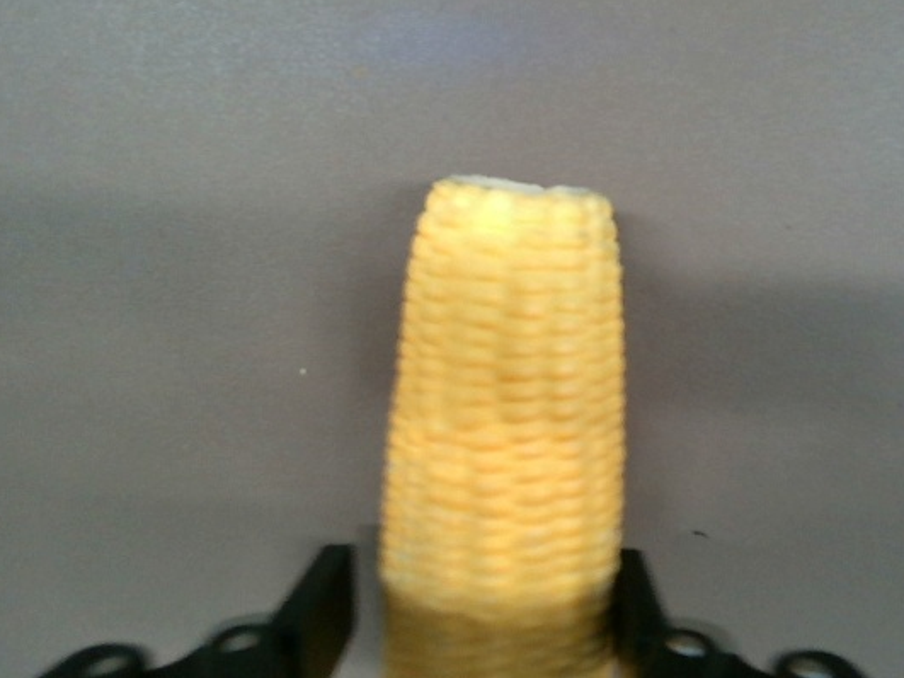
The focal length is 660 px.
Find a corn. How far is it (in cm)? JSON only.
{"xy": [503, 477], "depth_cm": 12.4}
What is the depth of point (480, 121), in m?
0.142
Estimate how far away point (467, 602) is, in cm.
12.7
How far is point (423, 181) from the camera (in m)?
0.145
